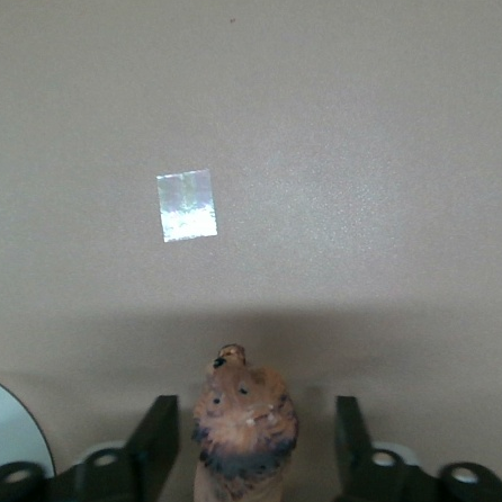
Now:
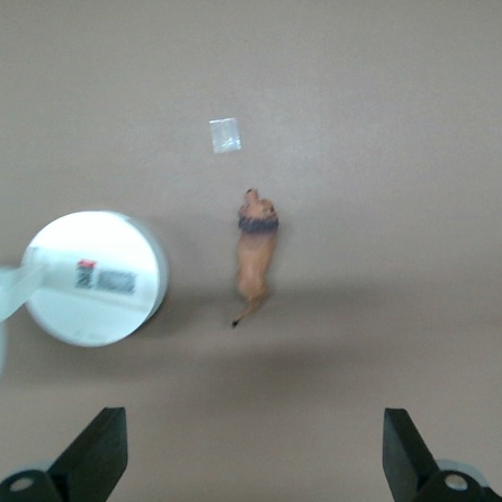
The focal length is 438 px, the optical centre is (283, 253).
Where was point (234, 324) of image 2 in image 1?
out of view
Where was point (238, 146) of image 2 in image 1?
[211, 228]
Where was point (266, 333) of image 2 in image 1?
out of view
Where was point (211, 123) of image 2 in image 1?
[158, 180]
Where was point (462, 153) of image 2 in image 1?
out of view
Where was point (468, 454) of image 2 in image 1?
out of view
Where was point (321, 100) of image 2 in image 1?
[385, 134]
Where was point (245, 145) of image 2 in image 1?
[227, 225]
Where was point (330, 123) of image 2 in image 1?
[404, 179]
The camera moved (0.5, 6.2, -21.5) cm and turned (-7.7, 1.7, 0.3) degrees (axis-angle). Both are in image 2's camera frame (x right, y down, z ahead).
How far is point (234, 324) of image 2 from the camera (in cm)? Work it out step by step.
Match in image 1: out of view, so can't triangulate
Estimated depth ≈ 41.7 cm
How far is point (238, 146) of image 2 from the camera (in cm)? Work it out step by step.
Match in image 1: (211, 228)
Lens distortion: small
With the camera's turn undone = (211, 228) rotated by (7.7, -1.7, -0.3) degrees = (196, 168)
Disparity in x = 196 - 238 = -42 px
Pixels from centre = 196 - 283 = -87 px
Depth = (focal length × move right - pixels from centre × move ahead) / disparity = (438 × 0.5 - (-87) × (-21.5)) / (-42) = (219 - 1870.5) / (-42) = -1651.5 / (-42) = 39.3 cm
